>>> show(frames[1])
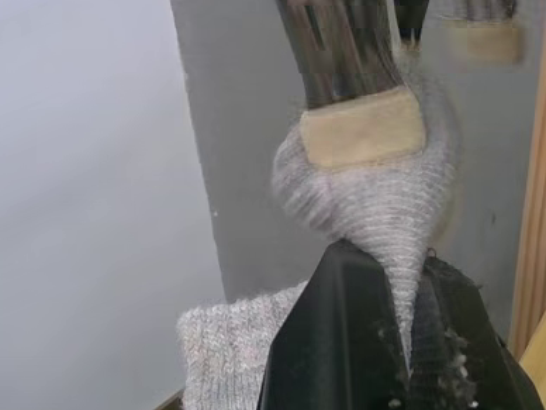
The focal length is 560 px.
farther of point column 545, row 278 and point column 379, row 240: point column 545, row 278
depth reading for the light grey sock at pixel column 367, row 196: 85 mm
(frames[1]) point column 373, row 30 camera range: 89 mm
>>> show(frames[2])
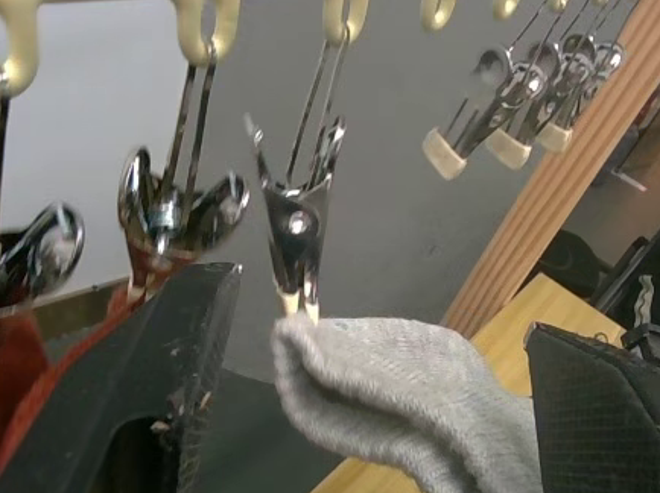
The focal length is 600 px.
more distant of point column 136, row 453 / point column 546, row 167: point column 546, row 167
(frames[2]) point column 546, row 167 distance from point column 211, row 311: 485 mm
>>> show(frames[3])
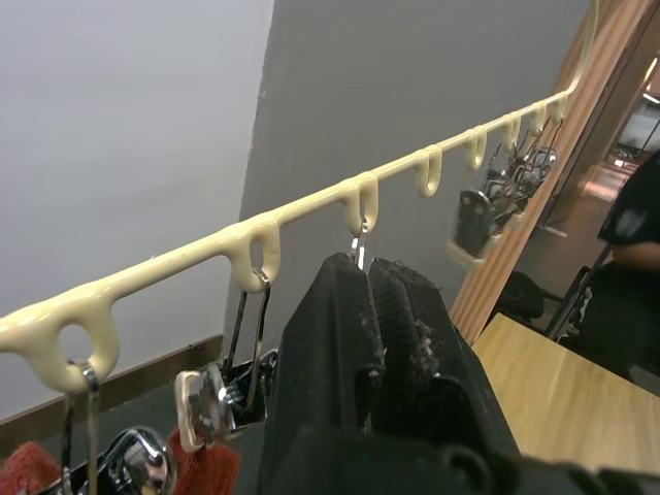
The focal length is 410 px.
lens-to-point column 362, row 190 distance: 122 mm
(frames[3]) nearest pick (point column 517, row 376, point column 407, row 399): point column 407, row 399
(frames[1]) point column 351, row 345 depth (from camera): 63 mm
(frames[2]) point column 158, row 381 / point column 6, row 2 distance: 84 mm
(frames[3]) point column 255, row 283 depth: 103 mm
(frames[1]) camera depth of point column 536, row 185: 427 mm
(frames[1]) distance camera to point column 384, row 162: 87 mm
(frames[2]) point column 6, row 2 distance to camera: 111 mm
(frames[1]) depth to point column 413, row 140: 88 mm
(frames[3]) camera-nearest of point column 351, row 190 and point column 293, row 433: point column 293, row 433
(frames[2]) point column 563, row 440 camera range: 87 mm
